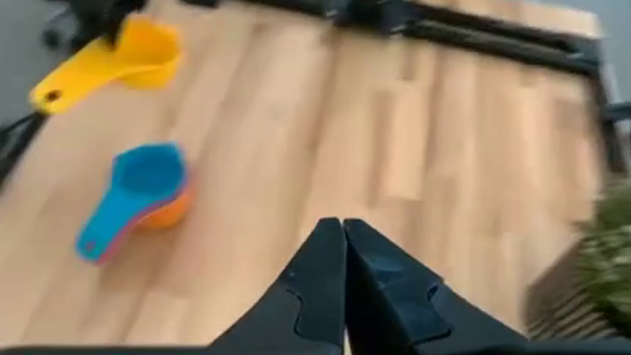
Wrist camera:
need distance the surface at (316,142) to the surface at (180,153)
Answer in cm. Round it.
~19 cm
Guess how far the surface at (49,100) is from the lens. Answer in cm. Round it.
~36 cm
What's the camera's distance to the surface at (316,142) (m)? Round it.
~0.66 m
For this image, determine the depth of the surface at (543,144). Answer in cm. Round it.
~72 cm
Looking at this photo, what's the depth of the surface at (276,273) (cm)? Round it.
~55 cm
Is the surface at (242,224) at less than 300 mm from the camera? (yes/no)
no
